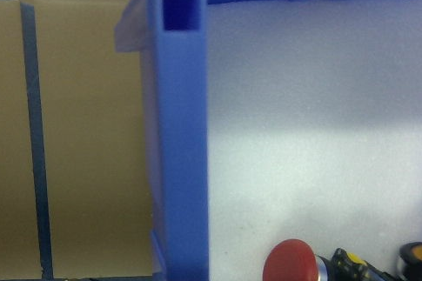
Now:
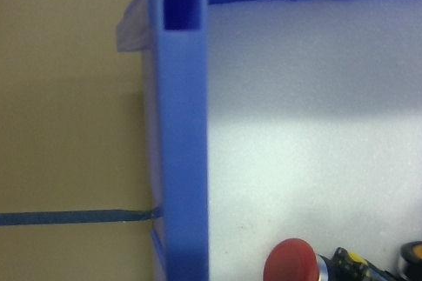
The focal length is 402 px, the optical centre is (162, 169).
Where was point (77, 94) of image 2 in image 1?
out of view
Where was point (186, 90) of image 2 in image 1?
moved
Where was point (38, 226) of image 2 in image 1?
out of view
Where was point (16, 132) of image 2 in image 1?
out of view
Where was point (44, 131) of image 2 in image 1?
out of view
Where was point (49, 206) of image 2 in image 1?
out of view
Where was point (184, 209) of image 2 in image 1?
moved
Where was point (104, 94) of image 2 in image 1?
out of view
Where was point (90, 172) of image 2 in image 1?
out of view
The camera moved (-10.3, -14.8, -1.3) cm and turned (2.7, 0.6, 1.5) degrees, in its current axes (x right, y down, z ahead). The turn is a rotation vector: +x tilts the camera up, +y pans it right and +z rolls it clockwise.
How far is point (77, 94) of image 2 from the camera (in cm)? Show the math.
In image 1: out of view, so can't triangulate
Depth ≈ 29.2 cm
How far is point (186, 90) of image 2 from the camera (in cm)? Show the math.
In image 1: it moved, so can't triangulate
Depth ≈ 9.7 cm
